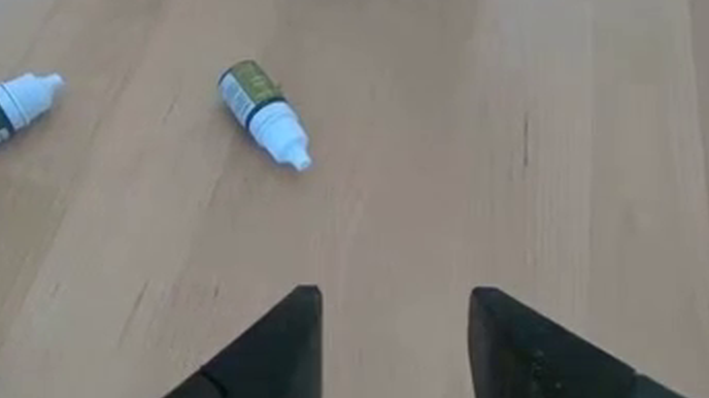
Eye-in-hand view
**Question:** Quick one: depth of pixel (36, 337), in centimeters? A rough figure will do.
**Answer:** 20 centimeters

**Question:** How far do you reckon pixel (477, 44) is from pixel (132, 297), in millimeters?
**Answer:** 180 millimeters

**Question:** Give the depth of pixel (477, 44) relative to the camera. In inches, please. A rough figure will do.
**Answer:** 12 inches

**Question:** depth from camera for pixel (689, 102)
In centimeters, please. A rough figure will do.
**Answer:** 29 centimeters

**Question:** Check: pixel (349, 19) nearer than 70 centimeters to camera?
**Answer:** yes

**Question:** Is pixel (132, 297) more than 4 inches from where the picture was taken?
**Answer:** yes

